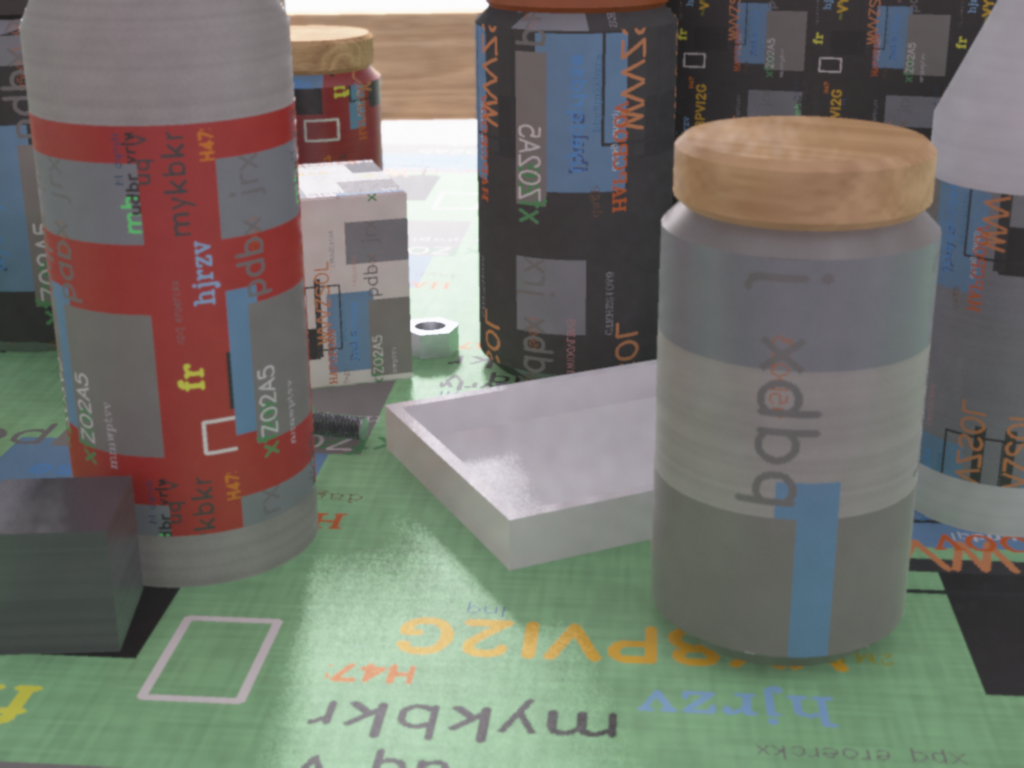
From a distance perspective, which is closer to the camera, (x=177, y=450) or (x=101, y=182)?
(x=101, y=182)

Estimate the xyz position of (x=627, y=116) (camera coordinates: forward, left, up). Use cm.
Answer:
(49.5, -3.9, 9.0)

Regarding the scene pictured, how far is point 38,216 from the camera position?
1.791 feet

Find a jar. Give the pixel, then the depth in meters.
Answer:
(791, 383), 0.318 meters

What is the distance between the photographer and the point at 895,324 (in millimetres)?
318

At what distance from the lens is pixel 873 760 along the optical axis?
313 mm

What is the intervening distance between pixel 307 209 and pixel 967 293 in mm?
225

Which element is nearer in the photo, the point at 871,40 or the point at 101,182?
the point at 101,182

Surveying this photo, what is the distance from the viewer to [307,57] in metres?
0.644

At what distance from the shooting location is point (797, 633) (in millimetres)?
339

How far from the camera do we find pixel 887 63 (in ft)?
1.737

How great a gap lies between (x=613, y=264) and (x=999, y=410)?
155 mm

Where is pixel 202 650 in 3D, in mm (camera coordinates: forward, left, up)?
(357, 75, -65)

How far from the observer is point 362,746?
319 mm

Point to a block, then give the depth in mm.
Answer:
(67, 564), 348 mm

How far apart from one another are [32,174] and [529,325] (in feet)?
0.632

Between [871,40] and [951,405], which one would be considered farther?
[871,40]

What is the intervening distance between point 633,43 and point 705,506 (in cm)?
20.6

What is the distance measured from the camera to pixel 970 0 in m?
0.515
